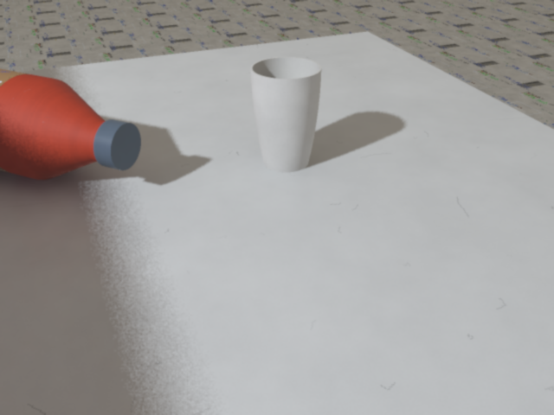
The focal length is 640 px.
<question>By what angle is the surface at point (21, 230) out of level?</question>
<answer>0°.</answer>
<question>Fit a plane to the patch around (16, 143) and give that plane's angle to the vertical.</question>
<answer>6°.</answer>
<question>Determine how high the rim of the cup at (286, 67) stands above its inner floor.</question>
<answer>6.3 cm.</answer>
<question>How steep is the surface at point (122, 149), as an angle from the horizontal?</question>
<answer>90°.</answer>
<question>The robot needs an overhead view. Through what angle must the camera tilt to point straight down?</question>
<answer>60°.</answer>
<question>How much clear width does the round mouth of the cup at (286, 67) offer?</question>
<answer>4.4 cm.</answer>
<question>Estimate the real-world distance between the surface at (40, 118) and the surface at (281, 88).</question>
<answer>14.9 cm.</answer>
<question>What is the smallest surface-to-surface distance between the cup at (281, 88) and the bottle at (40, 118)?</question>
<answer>7.6 cm.</answer>
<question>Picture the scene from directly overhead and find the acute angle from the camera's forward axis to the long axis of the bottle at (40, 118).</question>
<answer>64°.</answer>
